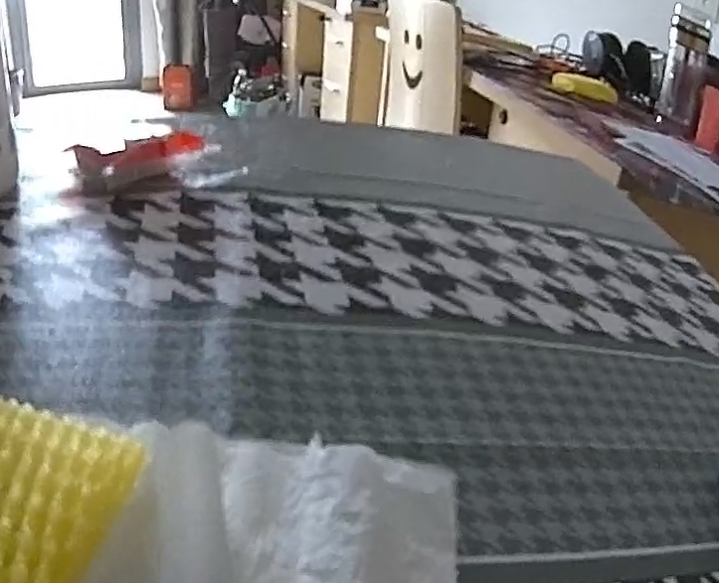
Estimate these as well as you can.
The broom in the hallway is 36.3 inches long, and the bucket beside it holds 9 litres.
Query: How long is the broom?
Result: The broom is 36.3 inches long.
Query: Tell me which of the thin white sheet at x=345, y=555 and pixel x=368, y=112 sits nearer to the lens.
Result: thin white sheet at x=345, y=555
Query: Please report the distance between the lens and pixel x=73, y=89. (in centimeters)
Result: 347.4
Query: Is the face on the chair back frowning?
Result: No, it's smiling.
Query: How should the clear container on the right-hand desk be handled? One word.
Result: Carefully
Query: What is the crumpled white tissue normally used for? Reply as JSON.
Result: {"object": "white tissue", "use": "wiping or cleaning"}
